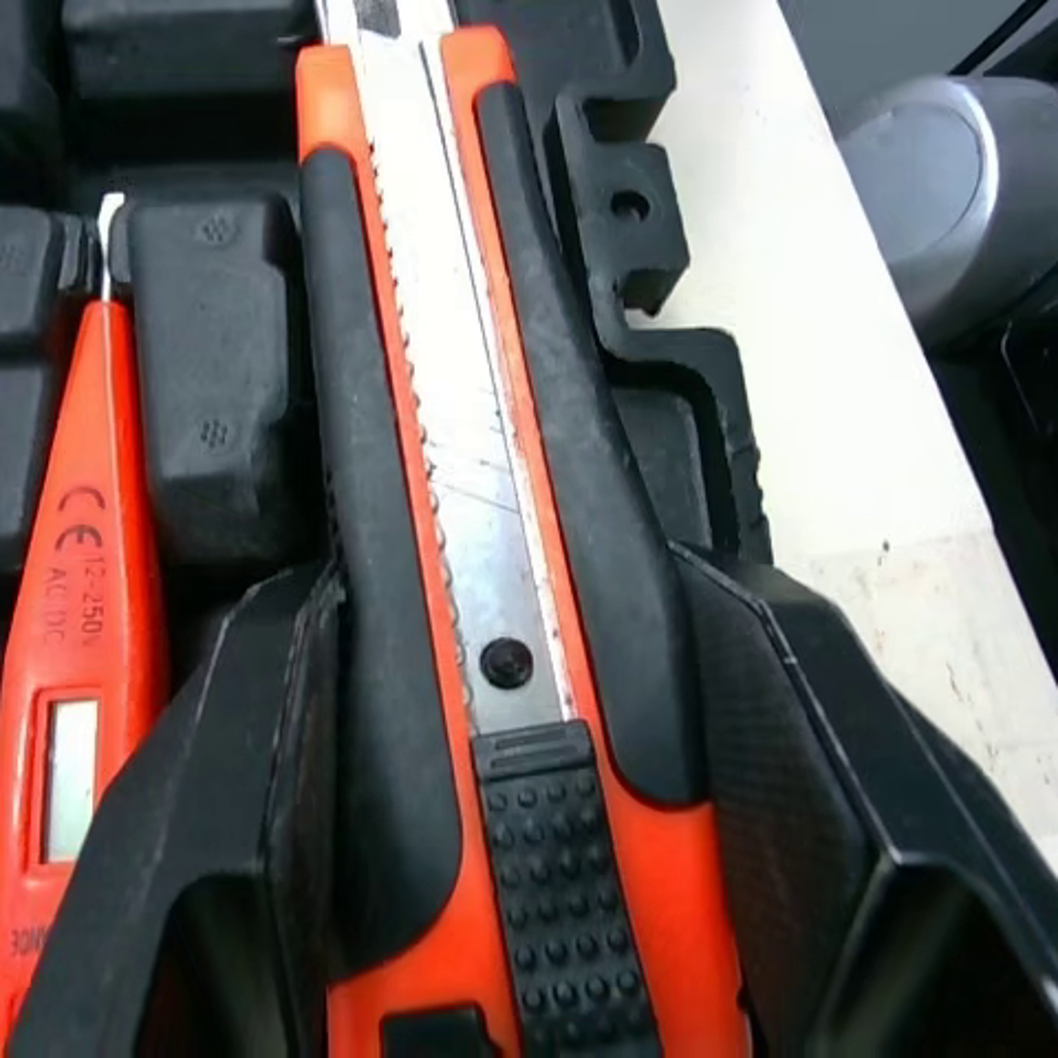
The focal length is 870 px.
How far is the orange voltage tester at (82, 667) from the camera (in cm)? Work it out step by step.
True size ≈ 1.7 cm
Edges: (4, 656), (168, 681)
Size in the image = sqrt((168 - 4)^2 + (681 - 656)^2) = 166 px
Distance = focal length * true size / size in the image = 870 * 1.7 / 166 = 8.9 cm
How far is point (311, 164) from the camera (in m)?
0.108
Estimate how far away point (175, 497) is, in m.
0.100
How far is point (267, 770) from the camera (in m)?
0.062
